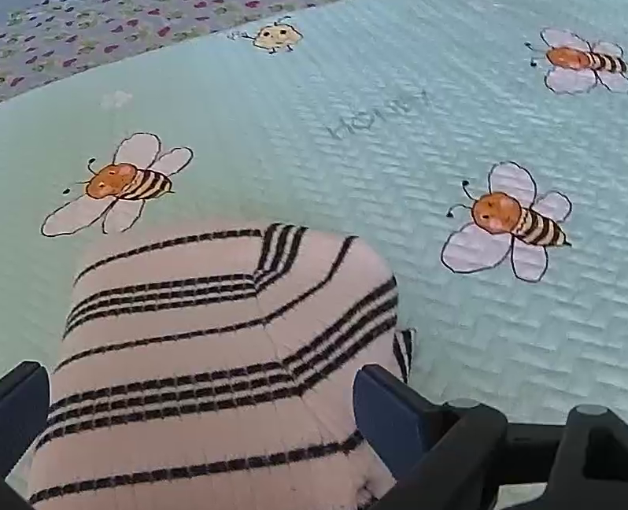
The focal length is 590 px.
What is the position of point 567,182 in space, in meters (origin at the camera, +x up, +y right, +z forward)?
(0.062, 0.229, 0.492)

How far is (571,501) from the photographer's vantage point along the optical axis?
6.6 cm

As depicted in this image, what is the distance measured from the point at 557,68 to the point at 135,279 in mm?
557

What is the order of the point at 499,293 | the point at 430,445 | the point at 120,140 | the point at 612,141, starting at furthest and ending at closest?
the point at 120,140, the point at 612,141, the point at 499,293, the point at 430,445

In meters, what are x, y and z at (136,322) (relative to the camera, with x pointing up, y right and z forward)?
(-0.042, -0.107, 0.347)

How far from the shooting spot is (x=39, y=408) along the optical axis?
117mm

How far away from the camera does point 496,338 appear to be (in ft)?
1.237

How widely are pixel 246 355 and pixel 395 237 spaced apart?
0.194 meters

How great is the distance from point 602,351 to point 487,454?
318 millimetres

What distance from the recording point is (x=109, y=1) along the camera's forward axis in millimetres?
1228

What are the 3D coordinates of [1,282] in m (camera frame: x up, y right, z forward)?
(-0.027, -0.290, 0.496)

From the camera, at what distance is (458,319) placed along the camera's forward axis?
394mm

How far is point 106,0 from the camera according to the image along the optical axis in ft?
4.039

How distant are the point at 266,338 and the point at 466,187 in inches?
10.30

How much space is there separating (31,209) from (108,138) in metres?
0.145

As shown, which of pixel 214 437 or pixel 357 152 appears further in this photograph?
pixel 357 152

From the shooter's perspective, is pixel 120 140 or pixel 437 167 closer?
pixel 437 167

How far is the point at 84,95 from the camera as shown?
80.8 centimetres

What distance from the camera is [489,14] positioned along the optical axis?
0.795m

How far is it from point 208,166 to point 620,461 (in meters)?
0.553

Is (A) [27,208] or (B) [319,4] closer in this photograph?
(A) [27,208]

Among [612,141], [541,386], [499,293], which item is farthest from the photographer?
[612,141]

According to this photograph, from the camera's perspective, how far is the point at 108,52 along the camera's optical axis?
950mm
